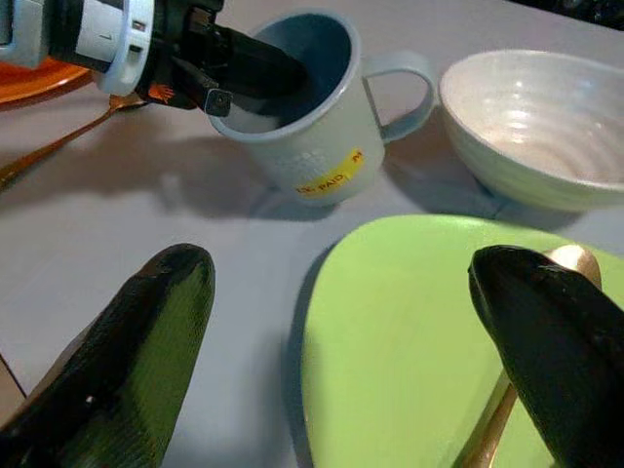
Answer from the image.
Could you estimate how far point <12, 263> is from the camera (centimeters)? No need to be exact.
Depth: 23 centimeters.

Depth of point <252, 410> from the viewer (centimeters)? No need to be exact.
Roughly 18 centimeters.

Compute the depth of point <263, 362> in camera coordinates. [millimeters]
That's 195 millimeters.

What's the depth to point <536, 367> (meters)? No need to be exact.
The camera is 0.08 meters from point <536, 367>.

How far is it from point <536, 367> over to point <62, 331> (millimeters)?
Estimated: 216 millimeters.

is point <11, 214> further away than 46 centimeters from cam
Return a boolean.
False

